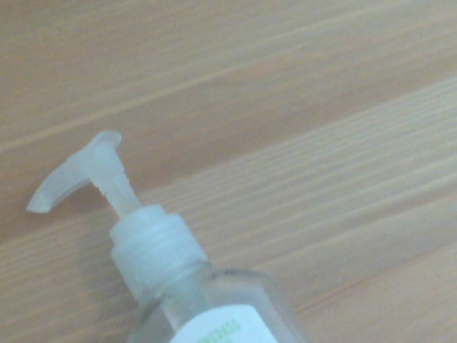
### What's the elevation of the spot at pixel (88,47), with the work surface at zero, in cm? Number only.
0

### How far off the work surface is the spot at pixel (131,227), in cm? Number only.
3

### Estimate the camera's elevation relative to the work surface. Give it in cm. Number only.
24

